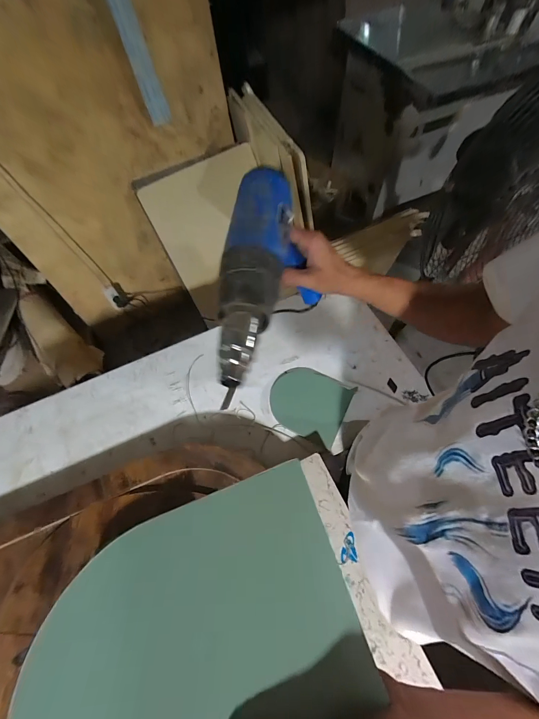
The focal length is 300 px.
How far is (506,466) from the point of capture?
201 millimetres

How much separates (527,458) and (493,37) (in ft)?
7.324

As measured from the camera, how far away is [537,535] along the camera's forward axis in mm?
176

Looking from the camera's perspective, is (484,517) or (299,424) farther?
(299,424)

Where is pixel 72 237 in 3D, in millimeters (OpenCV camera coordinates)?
(-885, -548, 1338)

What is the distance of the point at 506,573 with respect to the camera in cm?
19.0

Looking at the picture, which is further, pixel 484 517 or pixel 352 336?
pixel 352 336

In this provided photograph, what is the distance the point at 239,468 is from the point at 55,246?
1366 millimetres

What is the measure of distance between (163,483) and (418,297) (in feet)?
1.801

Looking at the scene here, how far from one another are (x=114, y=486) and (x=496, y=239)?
3.426 ft

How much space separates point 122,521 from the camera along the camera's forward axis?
539 millimetres

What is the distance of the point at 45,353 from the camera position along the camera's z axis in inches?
55.31

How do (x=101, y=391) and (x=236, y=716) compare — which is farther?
(x=101, y=391)

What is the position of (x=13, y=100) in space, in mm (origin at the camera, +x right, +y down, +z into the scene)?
(-866, -875, 1010)

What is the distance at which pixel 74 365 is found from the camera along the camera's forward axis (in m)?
1.379

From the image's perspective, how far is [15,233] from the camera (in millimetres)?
1231

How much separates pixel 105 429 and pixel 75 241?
109.3 centimetres

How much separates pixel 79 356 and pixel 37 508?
1.029m

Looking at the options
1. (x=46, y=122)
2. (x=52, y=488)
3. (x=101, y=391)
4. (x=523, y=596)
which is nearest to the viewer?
(x=523, y=596)

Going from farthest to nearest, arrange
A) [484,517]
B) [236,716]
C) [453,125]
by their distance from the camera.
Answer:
1. [453,125]
2. [484,517]
3. [236,716]

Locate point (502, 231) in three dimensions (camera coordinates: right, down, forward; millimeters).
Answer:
(576, -317, 738)

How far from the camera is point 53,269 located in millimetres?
1390

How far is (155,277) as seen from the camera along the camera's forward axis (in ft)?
5.420
